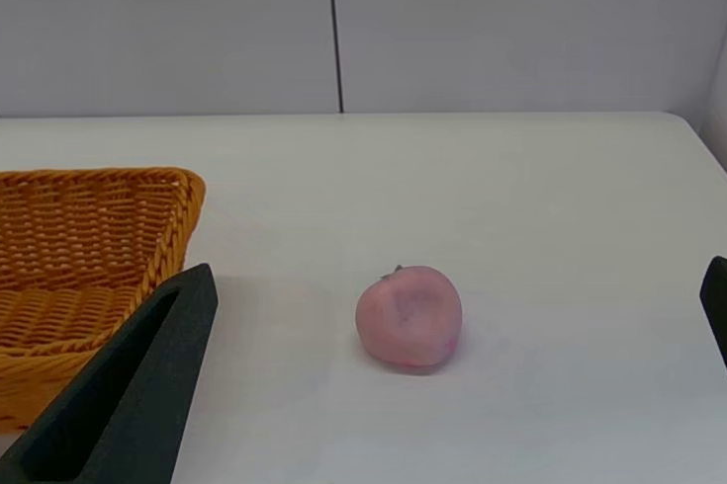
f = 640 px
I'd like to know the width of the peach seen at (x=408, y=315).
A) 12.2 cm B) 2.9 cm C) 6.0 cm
C)
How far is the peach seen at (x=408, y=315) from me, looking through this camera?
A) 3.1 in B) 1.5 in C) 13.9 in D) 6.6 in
C)
